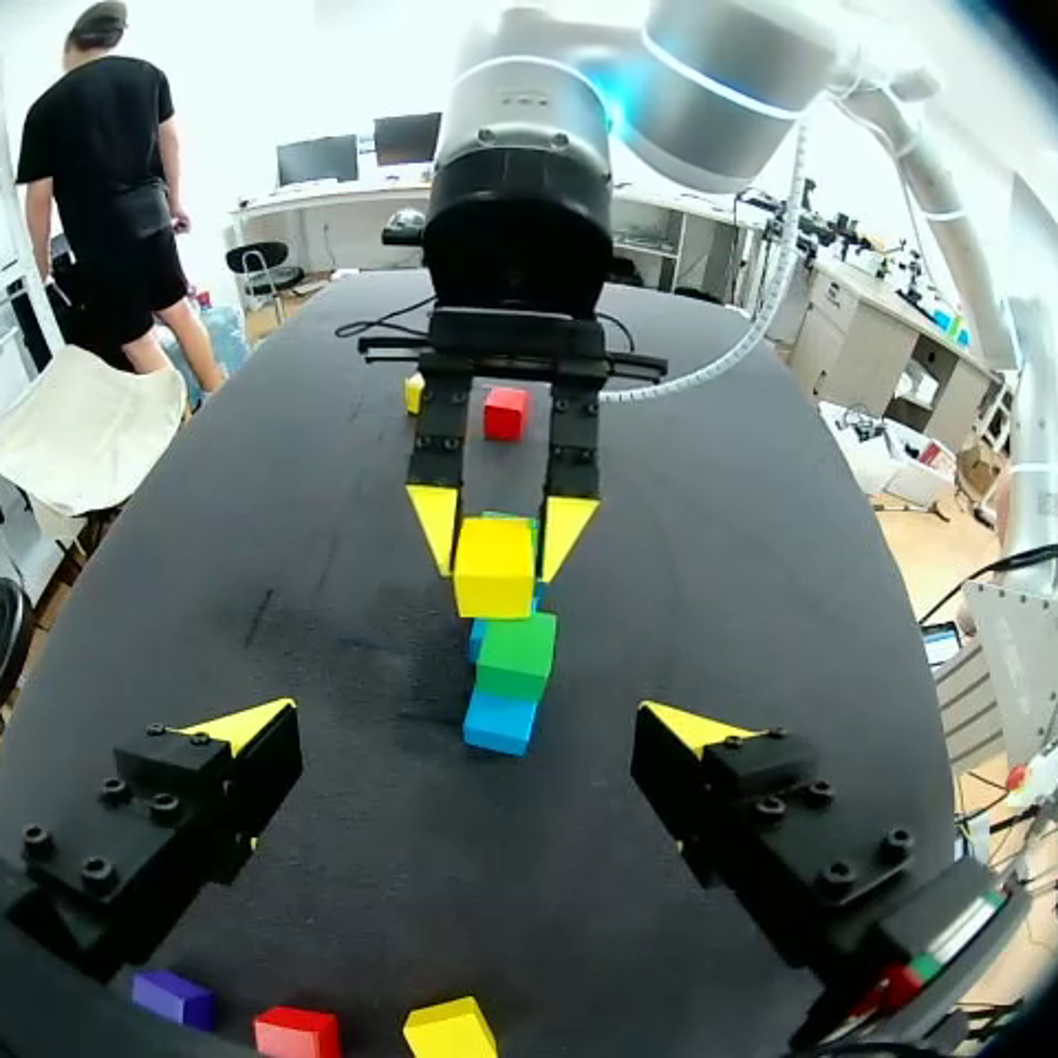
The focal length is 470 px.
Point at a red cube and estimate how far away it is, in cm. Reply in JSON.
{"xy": [503, 413], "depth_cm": 35.2}
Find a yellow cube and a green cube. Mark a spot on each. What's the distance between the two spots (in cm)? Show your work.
Yellow cube: pixel (494, 567), depth ≈ 18.2 cm
Green cube: pixel (519, 649), depth ≈ 19.1 cm
Offset in the image plane ≈ 3.7 cm
Depth offset = 19.1 - 18.2 = 0.9 cm
Distance = √(offset in the image plane² + depth offset²) = √(3.7² + 0.9²) = 3.8 cm
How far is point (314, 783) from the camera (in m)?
0.203
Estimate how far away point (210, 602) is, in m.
0.272
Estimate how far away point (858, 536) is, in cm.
30.1
